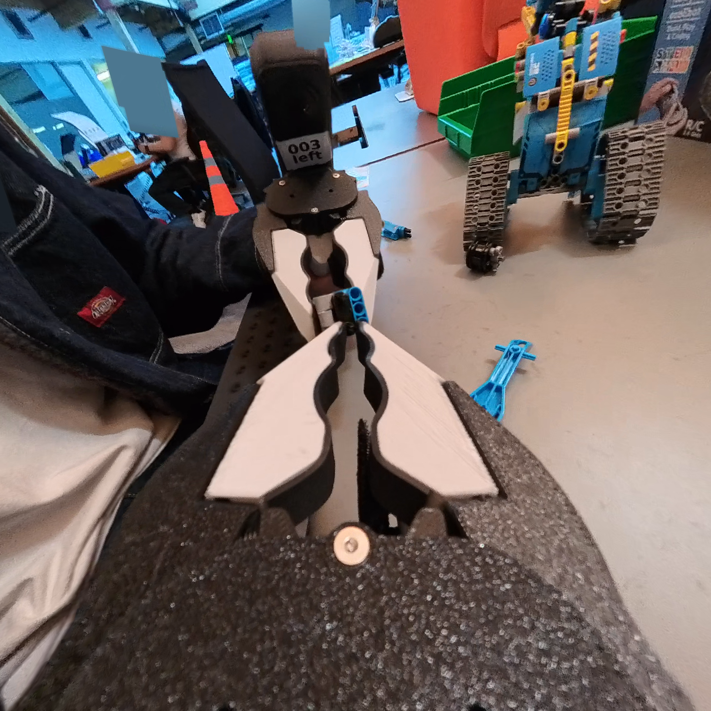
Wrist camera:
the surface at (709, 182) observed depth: 31 cm
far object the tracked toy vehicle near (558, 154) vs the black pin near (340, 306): the tracked toy vehicle
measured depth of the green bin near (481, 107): 43 cm
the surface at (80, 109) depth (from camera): 462 cm
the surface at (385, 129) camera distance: 89 cm
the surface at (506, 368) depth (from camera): 21 cm
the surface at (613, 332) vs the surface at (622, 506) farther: the surface at (613, 332)
